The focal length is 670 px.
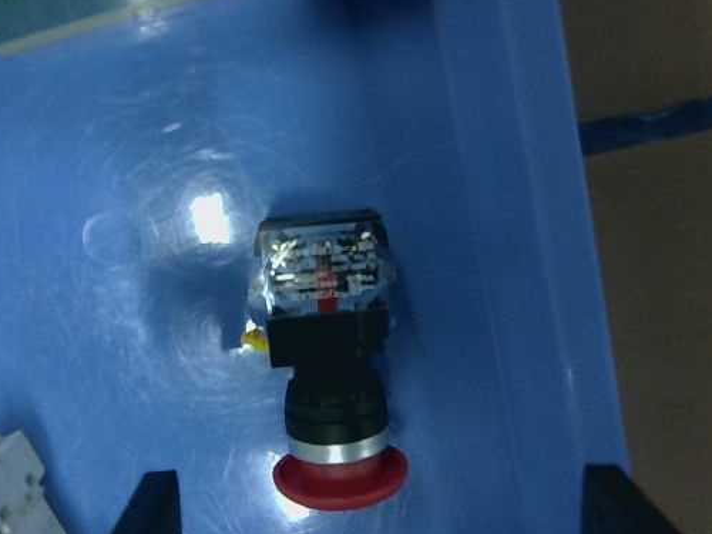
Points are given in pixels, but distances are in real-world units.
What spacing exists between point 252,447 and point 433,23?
0.485ft

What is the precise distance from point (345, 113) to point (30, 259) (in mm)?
109

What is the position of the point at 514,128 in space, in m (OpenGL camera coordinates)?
(0.043, 0.038, -0.183)

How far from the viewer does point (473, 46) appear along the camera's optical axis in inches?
7.23

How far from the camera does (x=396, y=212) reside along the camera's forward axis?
0.206 m

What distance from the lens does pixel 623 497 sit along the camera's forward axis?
12.6 cm

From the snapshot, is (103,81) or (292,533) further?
(292,533)

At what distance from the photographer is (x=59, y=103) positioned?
0.192 metres

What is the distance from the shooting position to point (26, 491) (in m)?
0.213

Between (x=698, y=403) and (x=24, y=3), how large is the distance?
239mm

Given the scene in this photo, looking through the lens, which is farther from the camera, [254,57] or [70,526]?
[70,526]

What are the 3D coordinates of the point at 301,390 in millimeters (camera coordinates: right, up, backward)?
(-15, -35, -189)

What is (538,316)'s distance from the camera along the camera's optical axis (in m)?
0.200

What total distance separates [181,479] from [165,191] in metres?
0.099

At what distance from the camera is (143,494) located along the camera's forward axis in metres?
0.129

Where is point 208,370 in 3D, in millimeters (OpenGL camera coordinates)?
(-49, -34, -219)

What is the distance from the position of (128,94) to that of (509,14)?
11.0 cm

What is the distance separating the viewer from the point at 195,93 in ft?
0.637

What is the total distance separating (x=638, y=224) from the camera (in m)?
0.217

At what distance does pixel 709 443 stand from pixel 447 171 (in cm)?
13.6

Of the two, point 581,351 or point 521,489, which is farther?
point 521,489
